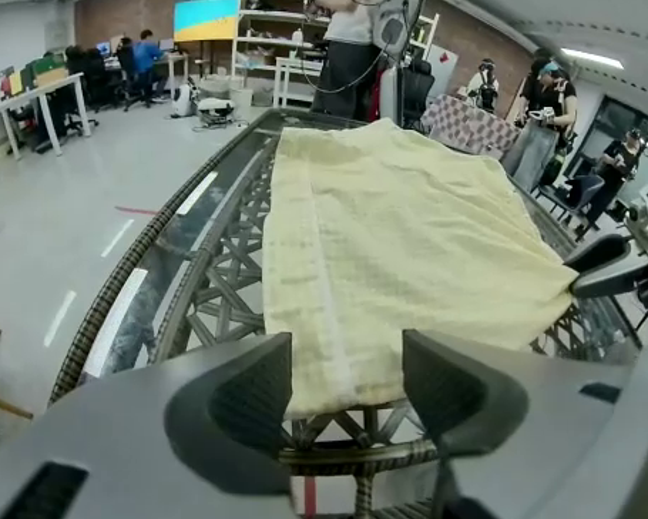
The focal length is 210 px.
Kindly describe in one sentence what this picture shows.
The picture shows a pale yellow cloth lying on a glass-topped table with a woven frame, viewed from behind two dark gripper fingers, with several people and desks in the room beyond.
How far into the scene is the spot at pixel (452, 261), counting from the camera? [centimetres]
About 17.0 centimeters
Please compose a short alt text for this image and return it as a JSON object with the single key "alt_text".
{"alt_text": "A gripper facing a pale yellow cloth spread over a glass-topped woven table in a busy indoor workspace."}
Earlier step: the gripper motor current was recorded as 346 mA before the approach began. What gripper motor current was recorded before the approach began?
346 mA
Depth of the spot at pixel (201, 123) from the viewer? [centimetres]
About 200.0 centimeters
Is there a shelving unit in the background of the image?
Yes, there is.
